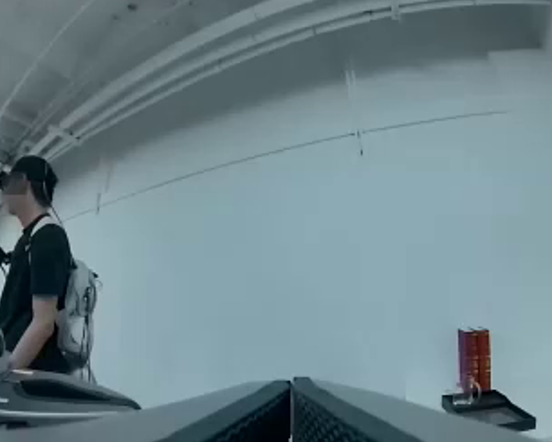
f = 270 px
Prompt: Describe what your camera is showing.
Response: A person in a dark top and cap with a pale backpack stands at the left of a room with a plain wall, while reddish book-like objects stand near a dark tray at the lower right.

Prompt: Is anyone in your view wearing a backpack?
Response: Yes, the person on the left is wearing one.

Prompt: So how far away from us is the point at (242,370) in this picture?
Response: ~139cm

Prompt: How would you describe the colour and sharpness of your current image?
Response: The image is rather soft and has a cool bluish-grey tint.

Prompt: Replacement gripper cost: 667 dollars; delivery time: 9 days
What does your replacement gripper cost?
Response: The replacement gripper costs 667 dollars.

